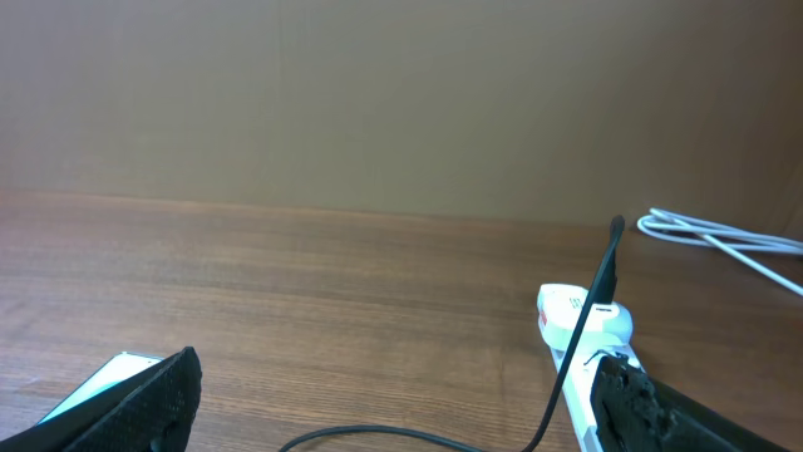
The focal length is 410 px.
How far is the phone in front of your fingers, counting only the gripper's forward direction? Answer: 0.181 m more.
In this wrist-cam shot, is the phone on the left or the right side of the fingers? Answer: Left!
